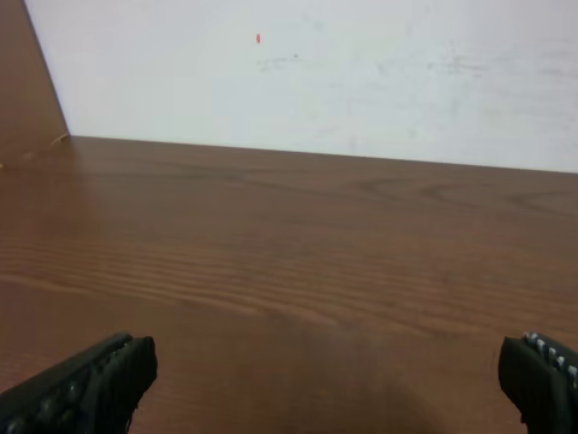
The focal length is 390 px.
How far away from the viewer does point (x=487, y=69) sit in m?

0.502 metres

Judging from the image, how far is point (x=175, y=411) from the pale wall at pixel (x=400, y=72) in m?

0.482 metres

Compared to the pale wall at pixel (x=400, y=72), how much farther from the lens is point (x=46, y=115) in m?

0.135 metres

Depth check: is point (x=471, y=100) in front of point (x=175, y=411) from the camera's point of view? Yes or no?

no

